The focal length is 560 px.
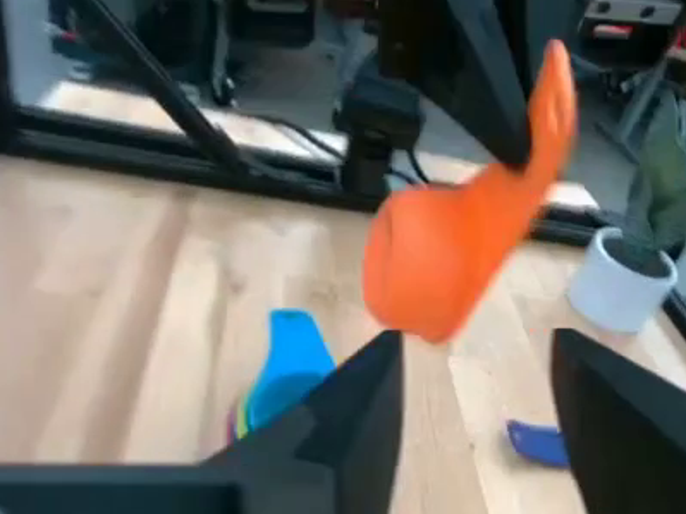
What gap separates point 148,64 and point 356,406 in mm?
526

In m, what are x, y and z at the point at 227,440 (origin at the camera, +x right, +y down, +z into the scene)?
(-0.073, 0.120, 0.375)

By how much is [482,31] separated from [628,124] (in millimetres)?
3850

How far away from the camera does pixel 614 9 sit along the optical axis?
7.70 inches

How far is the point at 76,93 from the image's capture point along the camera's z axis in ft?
2.283

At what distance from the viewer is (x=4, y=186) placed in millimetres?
541

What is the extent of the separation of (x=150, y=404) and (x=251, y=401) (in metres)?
0.097

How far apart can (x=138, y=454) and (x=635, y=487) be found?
0.345 m

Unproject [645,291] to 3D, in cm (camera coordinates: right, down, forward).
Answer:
(30.0, 3.4, 51.4)

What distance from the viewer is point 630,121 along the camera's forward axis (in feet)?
11.308

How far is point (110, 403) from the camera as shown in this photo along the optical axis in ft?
1.259

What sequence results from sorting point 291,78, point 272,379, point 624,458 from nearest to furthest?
point 624,458 → point 272,379 → point 291,78

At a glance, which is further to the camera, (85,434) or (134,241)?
(134,241)

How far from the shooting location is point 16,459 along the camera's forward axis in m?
0.344

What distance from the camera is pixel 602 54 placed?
0.717 feet

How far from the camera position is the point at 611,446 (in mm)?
74

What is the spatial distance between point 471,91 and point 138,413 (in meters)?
0.313

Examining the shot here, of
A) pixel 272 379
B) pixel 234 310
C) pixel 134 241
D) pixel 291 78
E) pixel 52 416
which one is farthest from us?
pixel 291 78

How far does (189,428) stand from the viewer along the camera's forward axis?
14.90 inches

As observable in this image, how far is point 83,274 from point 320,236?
0.216 m

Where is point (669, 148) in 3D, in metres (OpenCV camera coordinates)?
(0.283, -0.094, 0.444)

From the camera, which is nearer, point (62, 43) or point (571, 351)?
point (571, 351)
